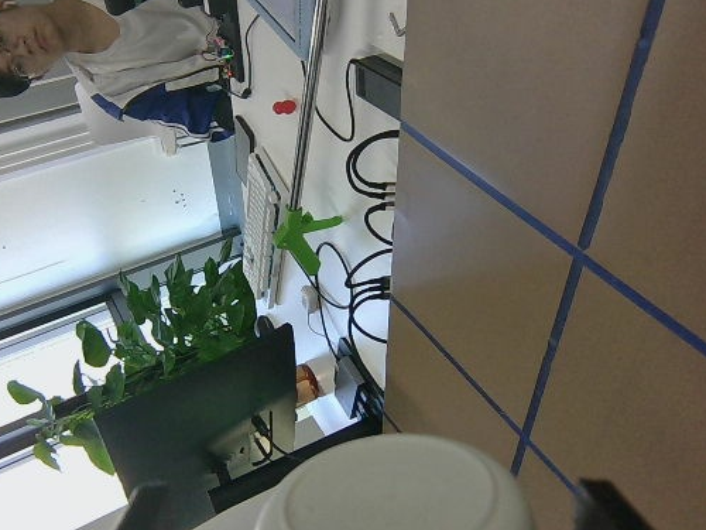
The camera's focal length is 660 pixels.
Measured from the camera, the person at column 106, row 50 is 143 cm away.
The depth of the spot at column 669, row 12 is 38 cm.
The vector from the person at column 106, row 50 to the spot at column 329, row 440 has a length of 97 cm.
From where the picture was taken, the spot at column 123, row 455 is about 96 cm away.
